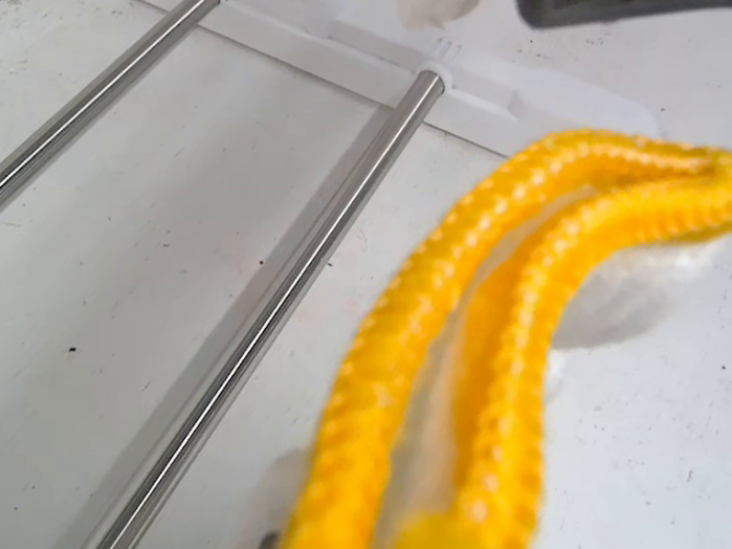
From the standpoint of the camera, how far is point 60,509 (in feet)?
0.976

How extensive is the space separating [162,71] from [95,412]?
0.215 meters

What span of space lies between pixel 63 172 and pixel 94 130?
33mm

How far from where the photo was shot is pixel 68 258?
0.359 metres

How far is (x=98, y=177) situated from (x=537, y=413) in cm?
36.5

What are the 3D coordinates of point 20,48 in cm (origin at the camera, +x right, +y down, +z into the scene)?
(-23.5, -14.3, 44.6)

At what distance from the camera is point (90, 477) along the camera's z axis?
304mm

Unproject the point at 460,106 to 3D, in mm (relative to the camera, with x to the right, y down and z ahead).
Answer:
(52, -91, 397)

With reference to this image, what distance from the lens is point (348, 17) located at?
402 millimetres

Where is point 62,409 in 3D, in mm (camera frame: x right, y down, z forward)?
(-138, 55, 318)

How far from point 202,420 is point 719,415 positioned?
0.226 m

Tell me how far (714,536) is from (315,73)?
11.84 inches

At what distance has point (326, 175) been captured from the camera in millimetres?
395

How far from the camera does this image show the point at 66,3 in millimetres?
472

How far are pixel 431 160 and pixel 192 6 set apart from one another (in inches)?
7.03

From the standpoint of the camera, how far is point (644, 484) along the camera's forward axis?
0.315 m

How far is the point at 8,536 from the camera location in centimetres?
29.1

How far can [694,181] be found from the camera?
9.1 cm
